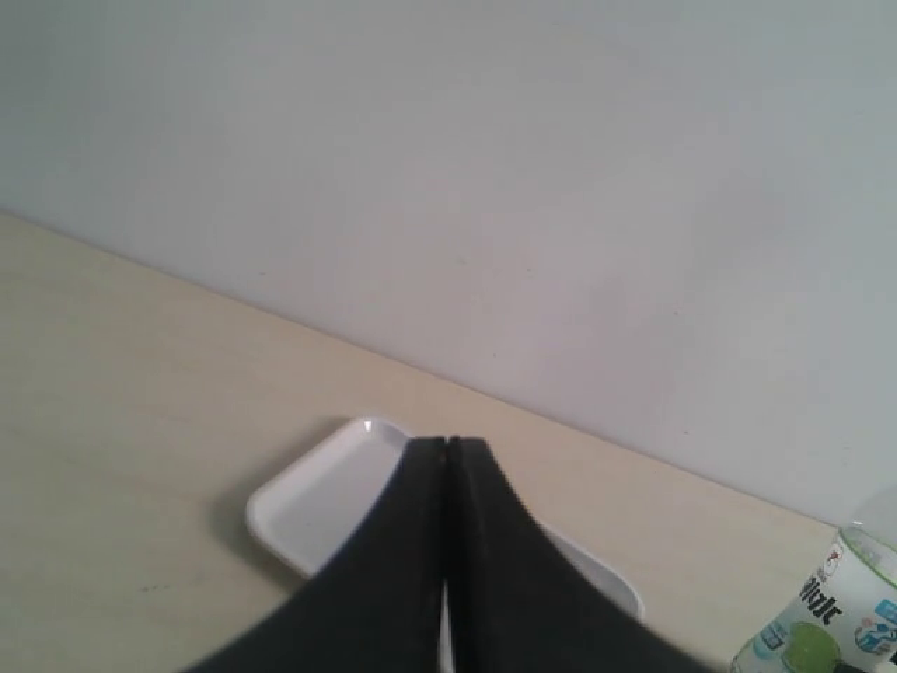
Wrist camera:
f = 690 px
Tell me how much farther the gripper must advance to line up with the white tray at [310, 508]. Roughly is fine.
282 mm in the pointing direction.
Self-check: in my camera frame, up or down to aim at the white tray?
Looks like down.
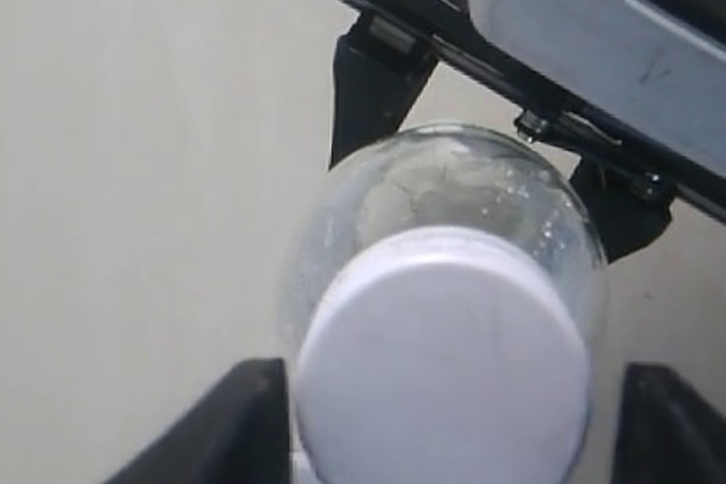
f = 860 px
Self-check: in my camera frame, up or down to aim at the white bottle cap?
Looks like up.
